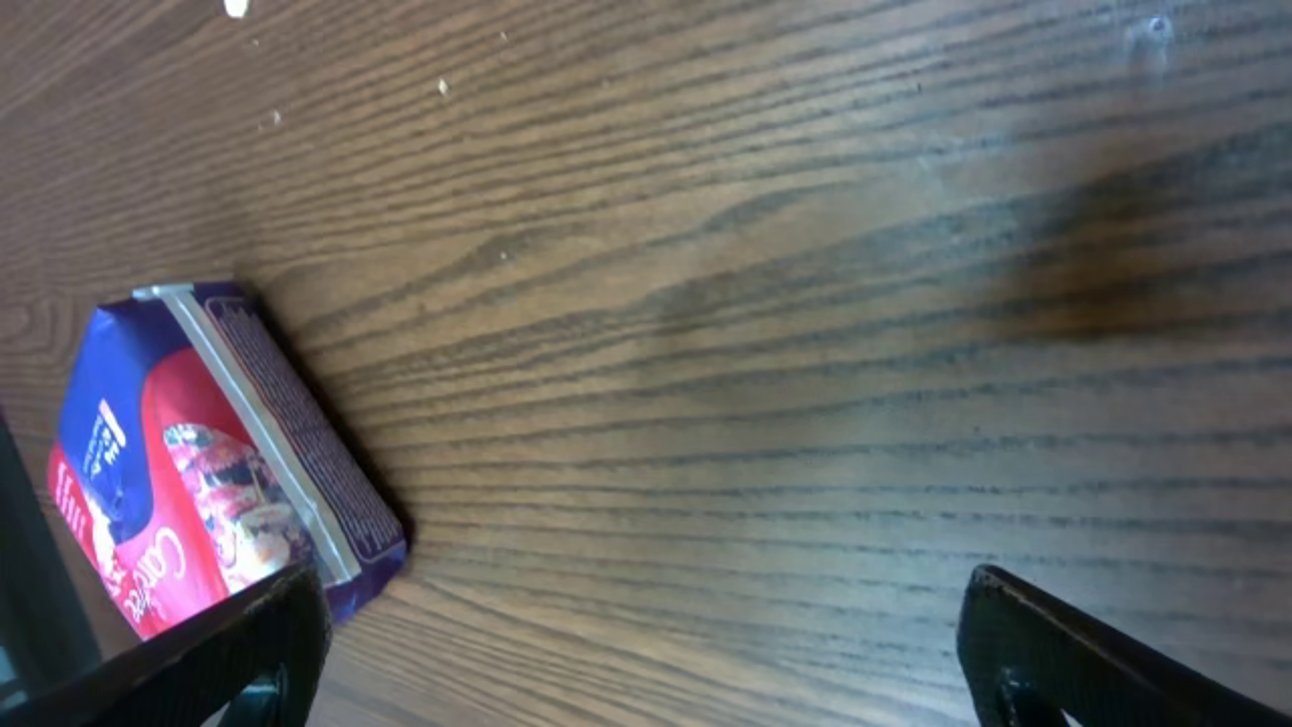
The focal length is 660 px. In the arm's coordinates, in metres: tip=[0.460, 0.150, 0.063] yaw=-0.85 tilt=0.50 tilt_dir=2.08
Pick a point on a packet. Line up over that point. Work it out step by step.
Packet: at (212, 487)
Where the gripper would land: (783, 426)
Gap right in the image: about -0.163 m
Gap up in the image: about -0.038 m
Image right, in the arm's axes = (cos(yaw), sin(yaw)) = (cos(-0.85), sin(-0.85)) = (0.660, -0.751)
Image up, in the arm's axes = (-sin(yaw), cos(yaw)) = (0.751, 0.660)
Move = gap right * image right + gap up * image up = -0.163 * (0.660, -0.751) + (-0.038) * (0.751, 0.660) = (-0.136, 0.097) m
Target = tip + move = (0.460, 0.150) + (-0.136, 0.097) = (0.324, 0.247) m
Length of the move = sqrt((-0.136)^2 + 0.097^2) = 0.167 m
Already lined up (within 0.02 m)? 0.167 >= 0.02, so no
